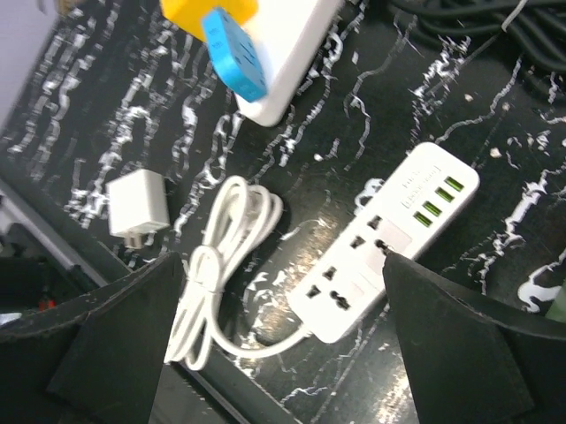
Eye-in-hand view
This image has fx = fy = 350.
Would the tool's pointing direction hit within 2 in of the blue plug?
yes

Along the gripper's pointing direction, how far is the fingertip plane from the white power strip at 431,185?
3.4 in

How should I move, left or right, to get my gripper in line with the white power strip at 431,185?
right

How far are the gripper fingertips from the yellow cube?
9.8 in

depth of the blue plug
9.8 in

